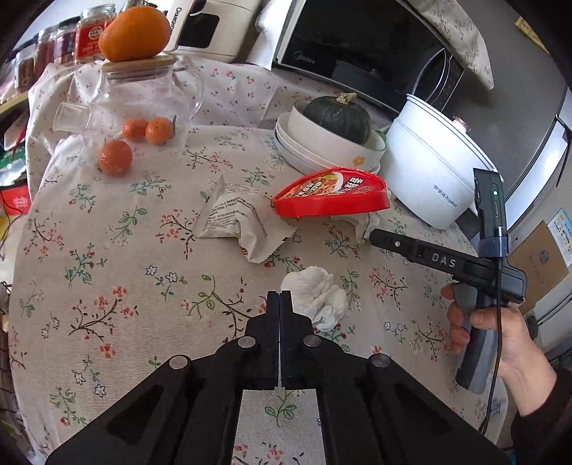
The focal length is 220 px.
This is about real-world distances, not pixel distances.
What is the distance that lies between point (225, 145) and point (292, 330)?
284 millimetres

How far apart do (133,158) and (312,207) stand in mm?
227

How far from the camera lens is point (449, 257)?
0.506 ft

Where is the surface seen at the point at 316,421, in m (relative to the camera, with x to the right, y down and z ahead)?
(0.027, 0.129, 0.117)

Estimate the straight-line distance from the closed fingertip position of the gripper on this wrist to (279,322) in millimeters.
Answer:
36

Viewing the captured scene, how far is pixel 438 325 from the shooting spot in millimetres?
208

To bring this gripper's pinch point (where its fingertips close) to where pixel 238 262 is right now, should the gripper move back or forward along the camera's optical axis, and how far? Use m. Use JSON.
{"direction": "forward", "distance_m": 0.051}

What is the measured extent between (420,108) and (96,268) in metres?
0.462

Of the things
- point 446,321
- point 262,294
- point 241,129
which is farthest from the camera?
point 241,129

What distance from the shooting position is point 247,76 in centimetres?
31.2

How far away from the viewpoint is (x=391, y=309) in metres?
0.203

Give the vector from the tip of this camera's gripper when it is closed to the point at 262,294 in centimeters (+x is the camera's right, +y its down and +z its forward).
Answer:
(-1.4, 0.7, 4.0)

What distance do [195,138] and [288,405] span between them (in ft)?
1.099

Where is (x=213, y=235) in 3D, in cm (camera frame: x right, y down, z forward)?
(-5.8, -0.5, 18.5)

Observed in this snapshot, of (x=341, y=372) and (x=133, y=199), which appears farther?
(x=133, y=199)

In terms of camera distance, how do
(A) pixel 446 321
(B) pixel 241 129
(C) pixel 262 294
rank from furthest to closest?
(B) pixel 241 129 > (A) pixel 446 321 > (C) pixel 262 294

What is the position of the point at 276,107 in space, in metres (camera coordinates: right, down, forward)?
(-0.007, -0.262, 0.373)

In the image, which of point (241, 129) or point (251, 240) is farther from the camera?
point (241, 129)

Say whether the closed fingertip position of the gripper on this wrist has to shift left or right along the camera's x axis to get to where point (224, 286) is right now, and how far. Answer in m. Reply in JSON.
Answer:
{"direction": "left", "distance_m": 0.043}

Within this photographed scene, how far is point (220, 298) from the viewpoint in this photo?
6.17 inches

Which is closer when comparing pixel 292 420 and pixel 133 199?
pixel 292 420

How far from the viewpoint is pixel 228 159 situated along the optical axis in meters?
0.270

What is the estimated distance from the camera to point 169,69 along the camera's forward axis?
0.155 metres

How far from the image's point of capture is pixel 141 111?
0.635 feet

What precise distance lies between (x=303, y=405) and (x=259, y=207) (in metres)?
0.164

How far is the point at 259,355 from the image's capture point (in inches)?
2.94

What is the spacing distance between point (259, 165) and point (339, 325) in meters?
0.221
